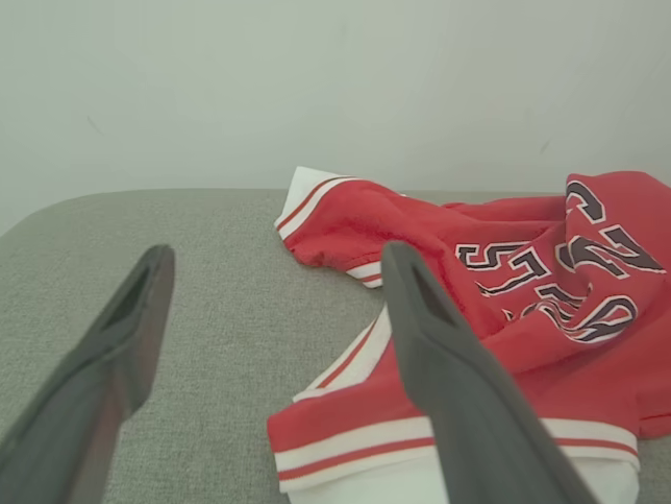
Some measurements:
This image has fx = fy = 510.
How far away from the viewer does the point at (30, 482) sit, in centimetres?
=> The depth is 5.8 cm.
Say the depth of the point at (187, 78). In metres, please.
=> The depth is 0.642 m.
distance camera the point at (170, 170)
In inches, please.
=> The camera is 27.5 in from the point at (170, 170).
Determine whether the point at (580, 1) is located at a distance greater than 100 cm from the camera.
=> No
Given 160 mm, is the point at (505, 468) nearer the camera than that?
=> Yes
